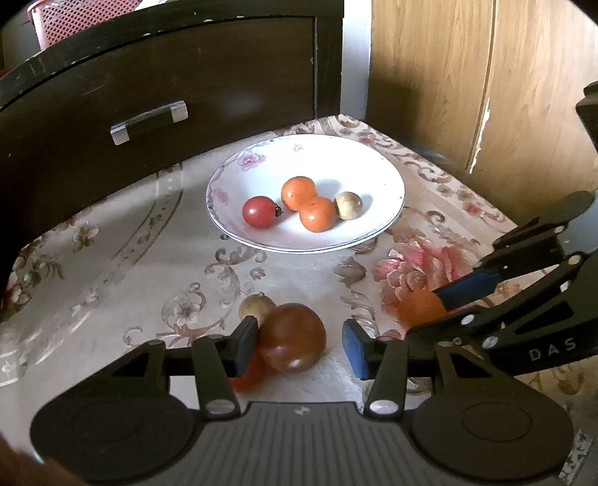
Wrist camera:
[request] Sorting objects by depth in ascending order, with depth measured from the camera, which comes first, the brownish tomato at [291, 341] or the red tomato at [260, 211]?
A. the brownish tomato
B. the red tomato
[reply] A
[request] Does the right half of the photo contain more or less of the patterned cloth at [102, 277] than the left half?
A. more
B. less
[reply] B
